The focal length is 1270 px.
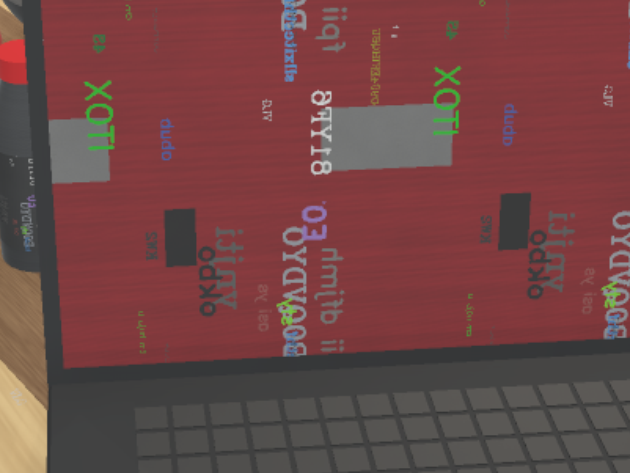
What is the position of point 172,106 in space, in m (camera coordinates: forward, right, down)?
(0.619, -0.070, -0.064)

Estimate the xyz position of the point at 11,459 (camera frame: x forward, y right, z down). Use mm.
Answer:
(621, -151, 111)

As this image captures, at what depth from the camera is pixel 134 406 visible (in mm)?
641

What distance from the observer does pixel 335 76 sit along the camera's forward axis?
629 millimetres

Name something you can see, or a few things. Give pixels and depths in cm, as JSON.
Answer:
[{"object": "laptop", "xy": [401, 308], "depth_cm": 67.1}]

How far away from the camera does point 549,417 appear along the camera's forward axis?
654mm

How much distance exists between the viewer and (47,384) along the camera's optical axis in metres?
0.651

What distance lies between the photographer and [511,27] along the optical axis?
0.637 m

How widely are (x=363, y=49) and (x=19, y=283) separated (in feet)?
0.846

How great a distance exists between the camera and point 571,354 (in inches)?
27.38

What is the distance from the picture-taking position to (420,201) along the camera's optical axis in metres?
0.655

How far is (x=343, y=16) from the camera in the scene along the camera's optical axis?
0.621 m
